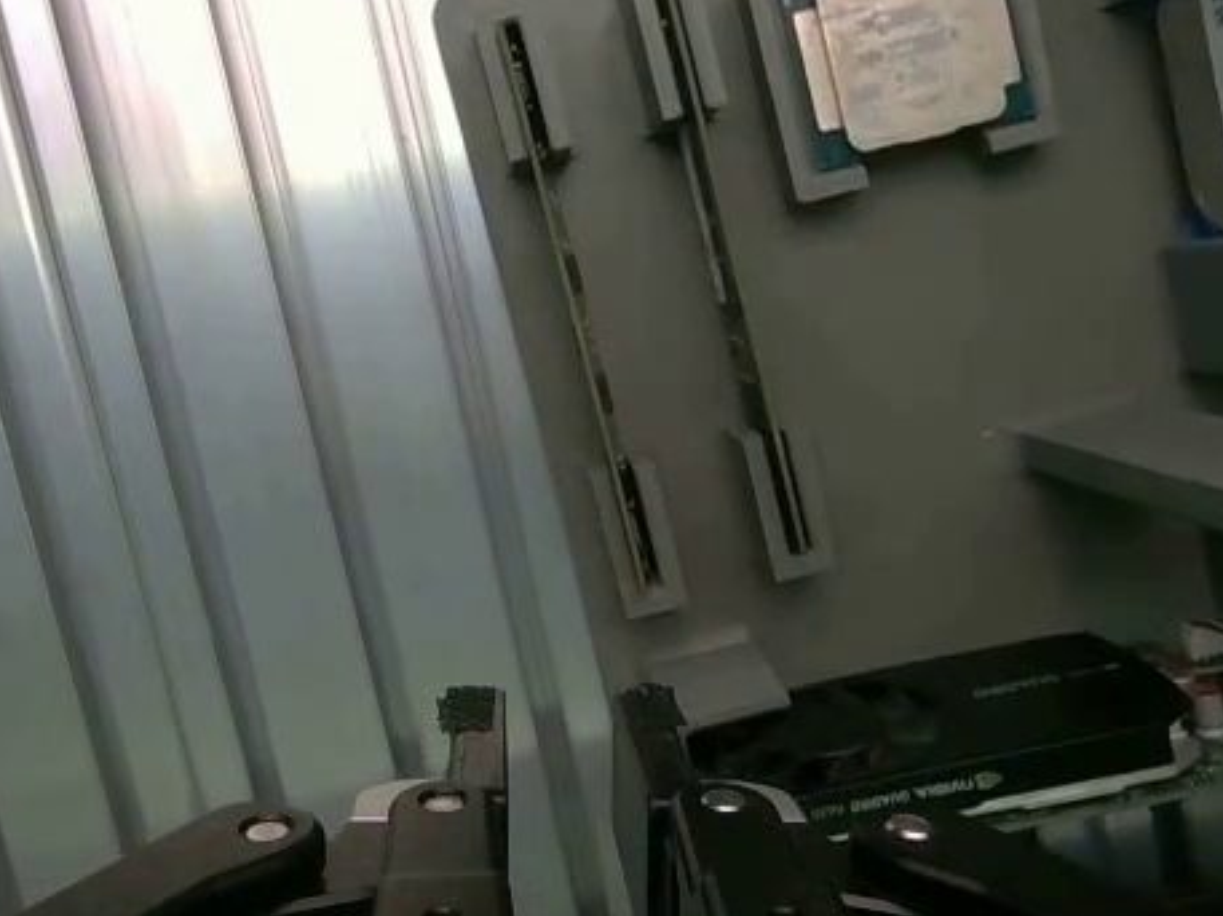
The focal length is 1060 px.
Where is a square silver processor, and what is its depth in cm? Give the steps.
Pixel: (919, 36)
Opposite edges: (828, 63), (1011, 22)
Size in the image = √((1011 − 828)² + (63 − 22)²) = 188 px
Physical size ≈ 4.4 cm
Distance = focal length × physical size ÷ size in the image = 1060 × 4.4 ÷ 188 = 24.8 cm
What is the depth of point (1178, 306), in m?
0.257
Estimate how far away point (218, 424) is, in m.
0.276
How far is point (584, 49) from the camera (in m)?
0.259
